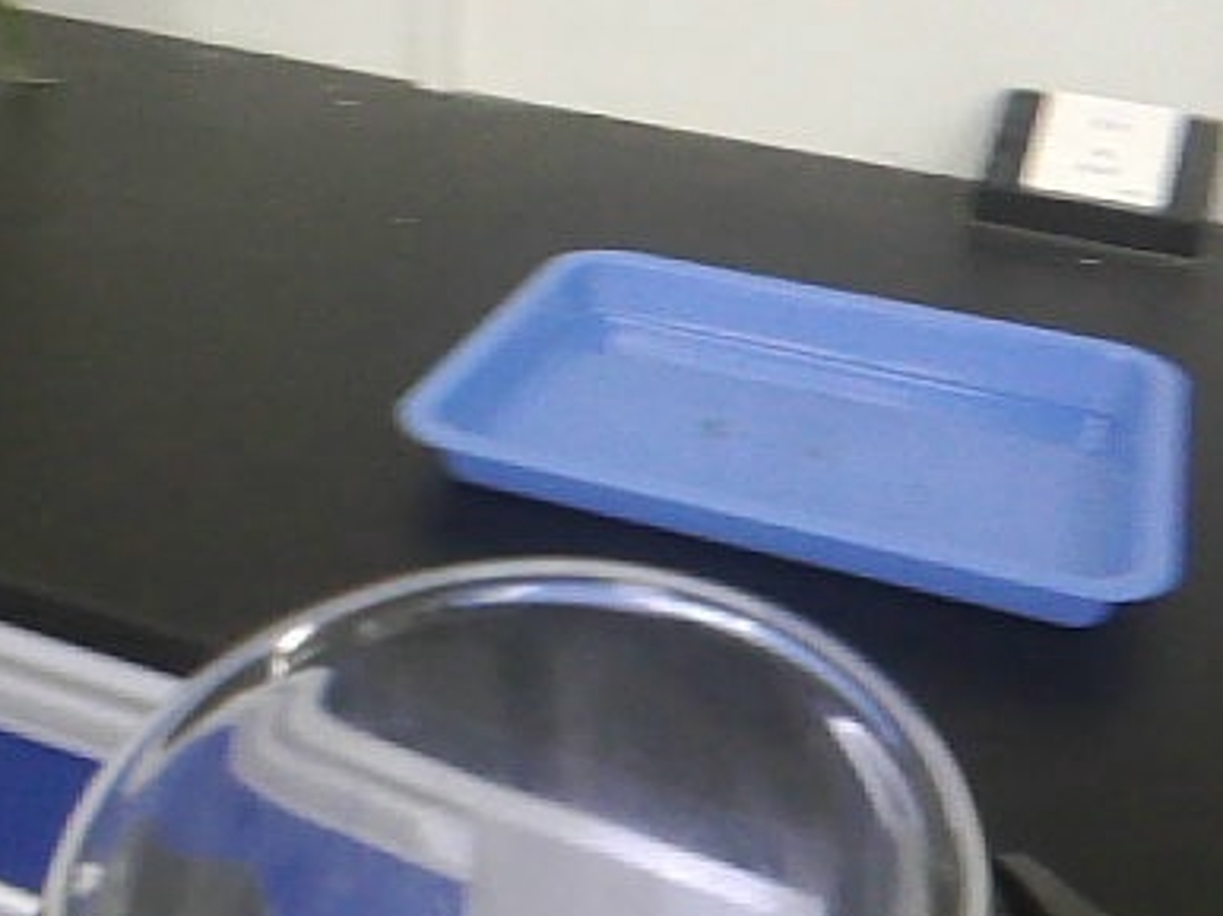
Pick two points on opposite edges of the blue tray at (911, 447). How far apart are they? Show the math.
True span ~ 33.6 cm
Edges: (449, 355), (1182, 502)
Span in pixels = sqrt((1182 - 449)**2 + (502 - 355)**2) = 748 px
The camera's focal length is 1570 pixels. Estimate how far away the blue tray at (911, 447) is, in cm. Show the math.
Depth = focal length * true span / span in pixels = 1570 * 33.6 / 748 = 70.5 cm
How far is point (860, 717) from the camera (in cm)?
11.2
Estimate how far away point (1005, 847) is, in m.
0.528
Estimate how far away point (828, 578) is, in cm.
66.2
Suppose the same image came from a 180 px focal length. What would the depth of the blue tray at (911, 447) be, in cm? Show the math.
Depth = focal length * true span / span in pixels = 180 * 33.6 / 748 = 8.1 cm
